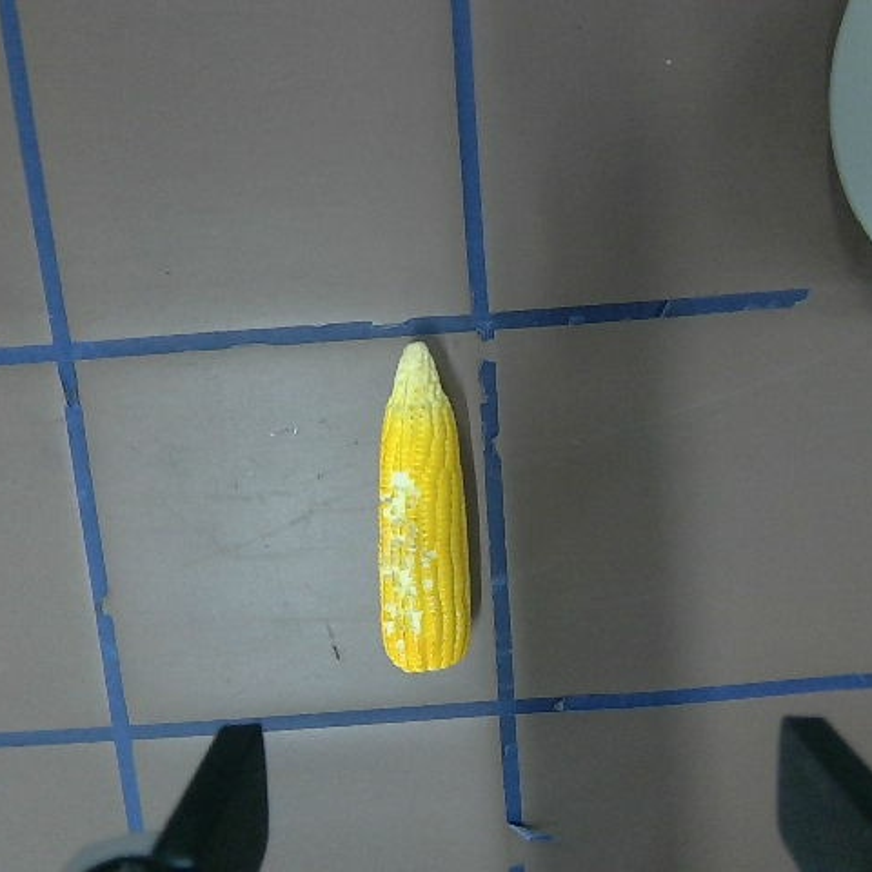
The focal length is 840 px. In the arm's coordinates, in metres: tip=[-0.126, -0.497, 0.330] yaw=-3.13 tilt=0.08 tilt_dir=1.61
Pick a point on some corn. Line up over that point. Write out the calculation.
Corn: at (422, 549)
Going straight down, the gripper lands at: (470, 429)
Offset right in the image ≈ -0.028 m
Offset up in the image ≈ -0.061 m
Image right, in the arm's axes = (cos(yaw), sin(yaw)) = (cos(-3.13), sin(-3.13)) = (-1.000, -0.012)
Image up, in the arm's axes = (-sin(yaw), cos(yaw)) = (0.012, -1.000)
Move = offset right · image right + offset up · image up = -0.028 · (-1.000, -0.012) + (-0.061) · (0.012, -1.000) = (0.027, 0.061) m
New position = tip + move = (-0.126, -0.497) + (0.027, 0.061) = (-0.099, -0.436) m
Length of the move = √(0.027² + 0.061²) = 0.067 m
Lined up before the move (within 0.02 m)? 0.067 ≥ 0.02, so no
